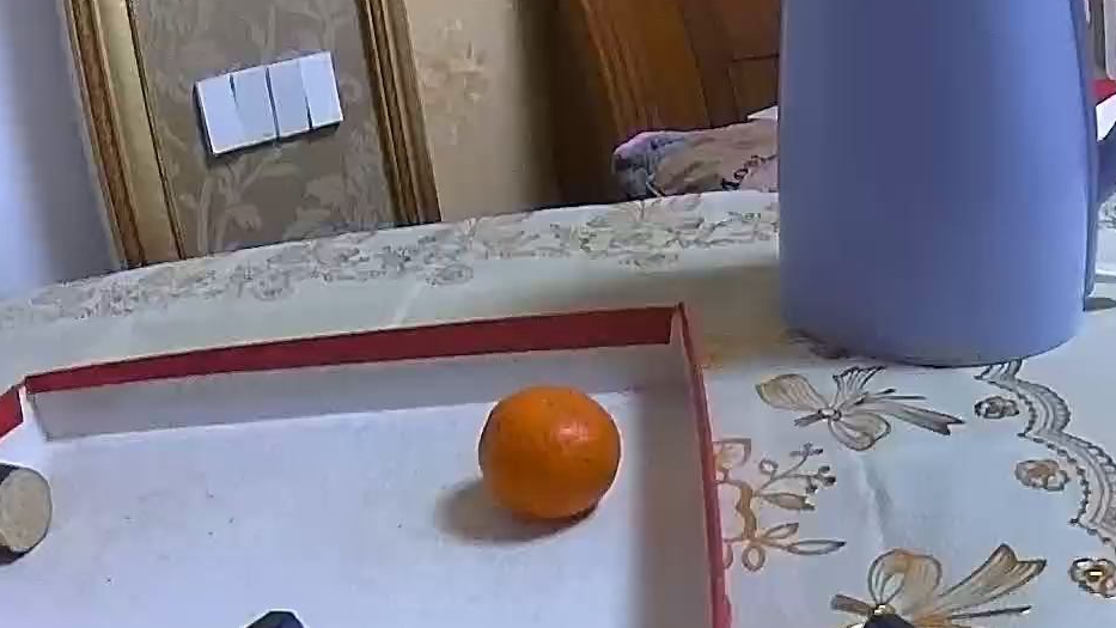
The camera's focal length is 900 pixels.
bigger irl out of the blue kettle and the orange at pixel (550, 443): the blue kettle
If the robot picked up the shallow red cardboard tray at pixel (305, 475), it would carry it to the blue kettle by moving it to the right in the frame.
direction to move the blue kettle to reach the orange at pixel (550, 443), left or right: left
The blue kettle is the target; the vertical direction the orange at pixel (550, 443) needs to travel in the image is up.
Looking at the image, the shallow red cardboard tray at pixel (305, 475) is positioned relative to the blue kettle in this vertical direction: down.
